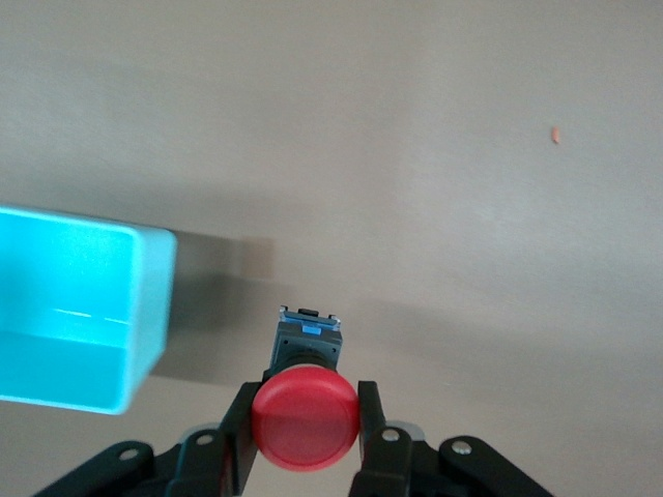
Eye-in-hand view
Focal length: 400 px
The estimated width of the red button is 3.6 centimeters.
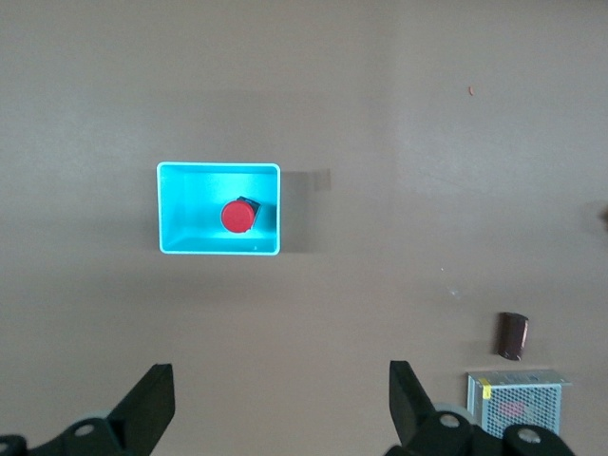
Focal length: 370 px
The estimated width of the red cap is 3.7 centimeters.
